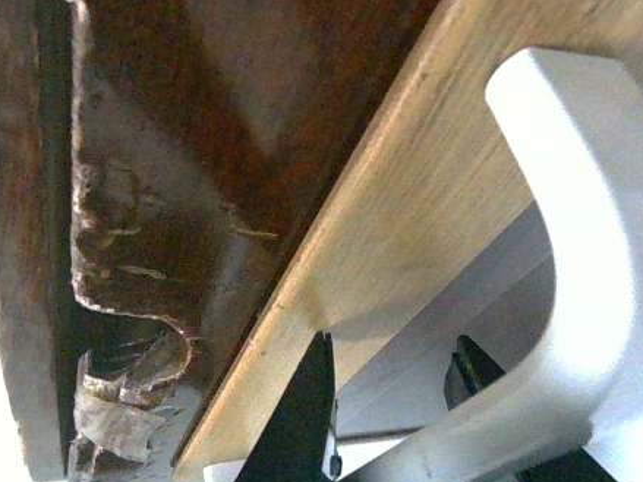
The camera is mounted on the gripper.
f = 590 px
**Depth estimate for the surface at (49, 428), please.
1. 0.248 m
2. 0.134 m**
2

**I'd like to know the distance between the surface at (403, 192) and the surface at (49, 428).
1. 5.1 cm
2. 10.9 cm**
2

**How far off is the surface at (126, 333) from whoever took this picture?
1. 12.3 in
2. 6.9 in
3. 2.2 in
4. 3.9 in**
4

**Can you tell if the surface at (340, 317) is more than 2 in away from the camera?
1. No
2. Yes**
2

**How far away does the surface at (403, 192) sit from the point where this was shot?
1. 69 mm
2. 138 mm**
1

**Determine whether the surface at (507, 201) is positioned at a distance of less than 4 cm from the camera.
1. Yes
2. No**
2

